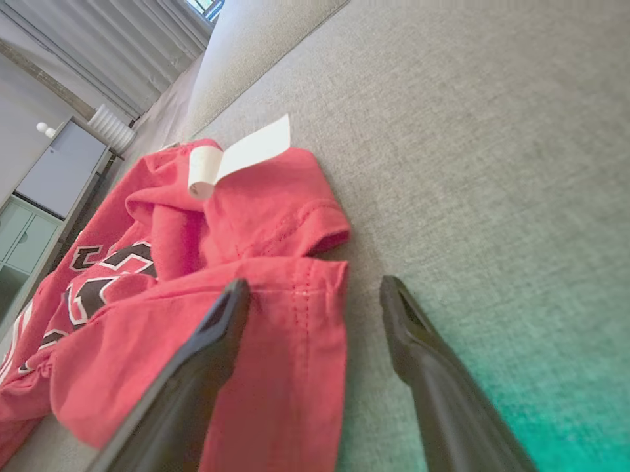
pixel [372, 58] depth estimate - 0.18 m.
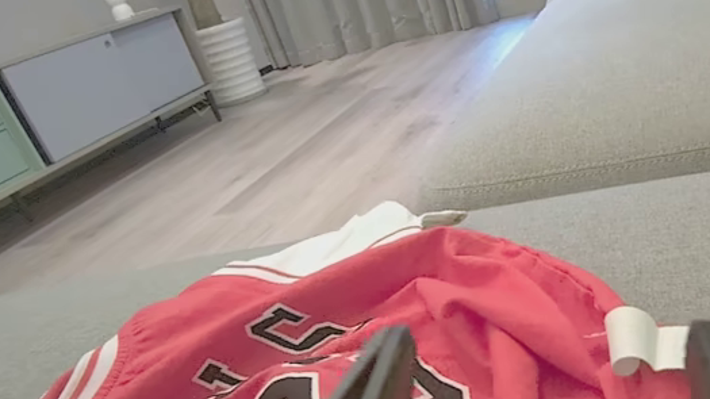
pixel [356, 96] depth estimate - 2.90 m.
